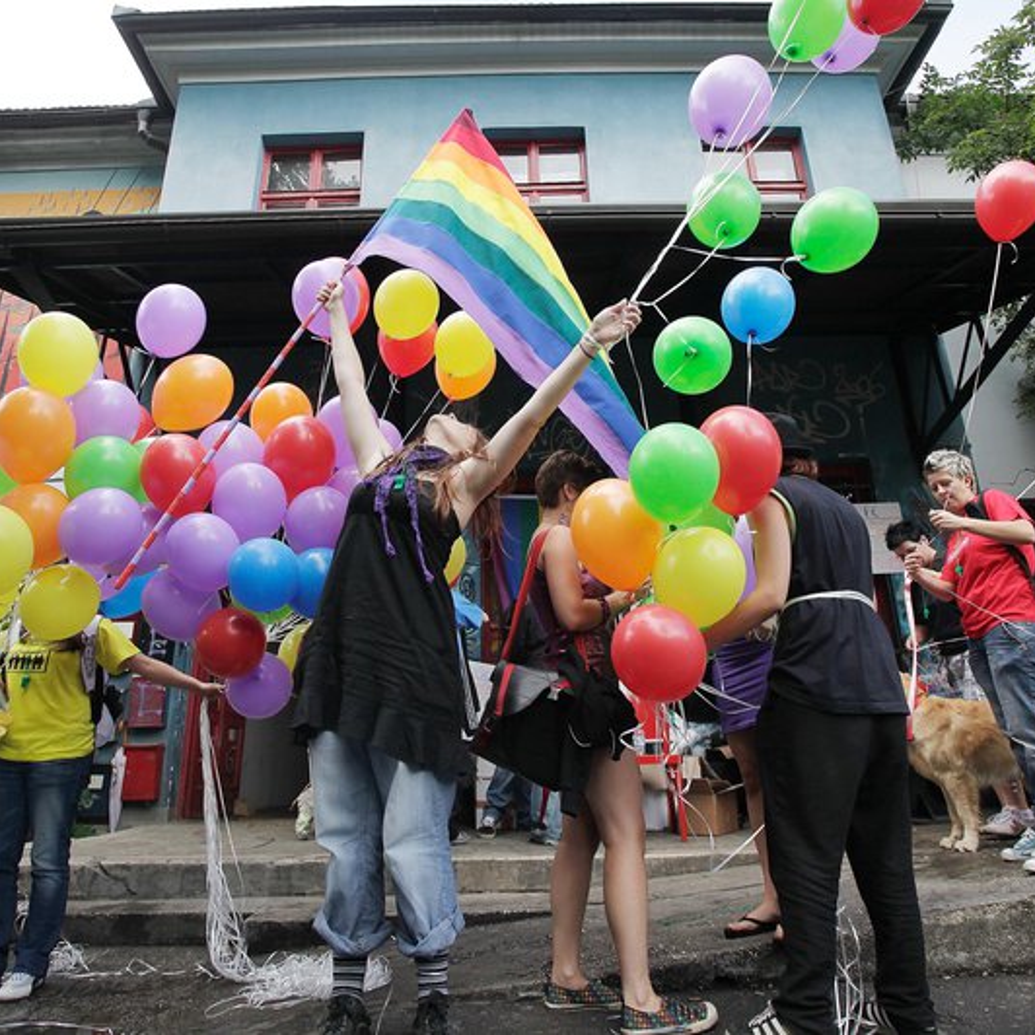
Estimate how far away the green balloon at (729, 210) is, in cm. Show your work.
Opposite edges: (721, 172), (721, 249)
Real size ≈ 28.9 cm
Size in pixels = 249 - 172 = 77 px
Focal length ≈ 760 px
Depth = focal length · real size / size in pixels = 760 · 28.9 / 77 = 285.2 cm
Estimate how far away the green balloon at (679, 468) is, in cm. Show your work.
Opposite edges: (676, 422), (676, 526)
Real size ≈ 26.5 cm
Size in pixels = 526 - 422 = 104 px
Depth = focal length · real size / size in pixels = 760 · 26.5 / 104 = 193.7 cm
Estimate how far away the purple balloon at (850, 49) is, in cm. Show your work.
Opposite edges: (856, 26), (820, 71)
Real size ≈ 23.2 cm
Size in pixels = √((856 - 820)² + (71 - 26)²) = 58 px
Depth = focal length · real size / size in pixels = 760 · 23.2 / 58 = 304.0 cm
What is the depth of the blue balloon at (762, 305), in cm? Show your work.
Opposite edges: (757, 266), (757, 344)
Real size ≈ 28.6 cm
Size in pixels = 344 - 266 = 78 px
Depth = focal length · real size / size in pixels = 760 · 28.6 / 78 = 278.7 cm
